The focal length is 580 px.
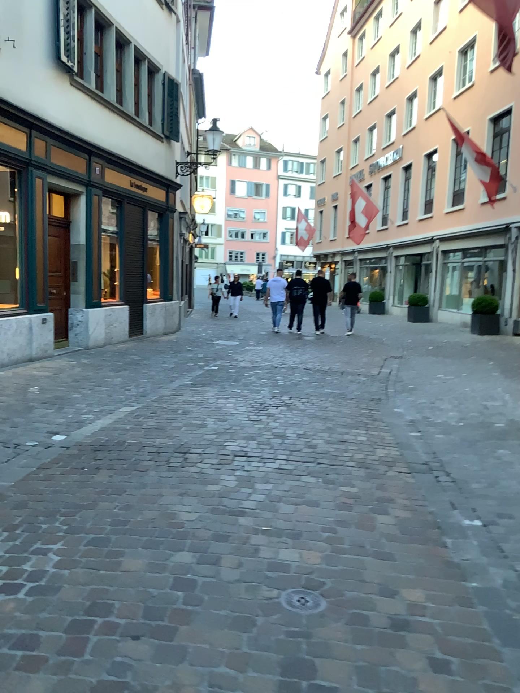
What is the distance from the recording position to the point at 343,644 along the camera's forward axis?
2039 millimetres

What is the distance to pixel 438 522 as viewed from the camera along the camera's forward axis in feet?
10.4

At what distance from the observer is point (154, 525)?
9.64 ft

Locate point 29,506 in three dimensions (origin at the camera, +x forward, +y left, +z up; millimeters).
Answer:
(3195, 1273, -930)

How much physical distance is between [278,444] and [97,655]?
8.84 ft

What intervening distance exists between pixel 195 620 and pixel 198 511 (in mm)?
1006

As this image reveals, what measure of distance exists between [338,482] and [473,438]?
1794 mm

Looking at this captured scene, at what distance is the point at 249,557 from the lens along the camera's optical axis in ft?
8.65

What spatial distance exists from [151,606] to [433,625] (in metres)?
1.09

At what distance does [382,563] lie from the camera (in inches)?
105

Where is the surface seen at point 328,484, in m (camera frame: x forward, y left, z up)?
(3.65, -0.44, -0.93)

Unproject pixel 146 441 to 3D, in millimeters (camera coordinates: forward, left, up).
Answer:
(4461, 874, -794)

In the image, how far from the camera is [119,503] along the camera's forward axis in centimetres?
322

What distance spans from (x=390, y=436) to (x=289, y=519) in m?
2.05

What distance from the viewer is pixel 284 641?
2023mm

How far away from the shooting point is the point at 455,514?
10.8 ft

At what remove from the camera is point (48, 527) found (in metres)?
2.91
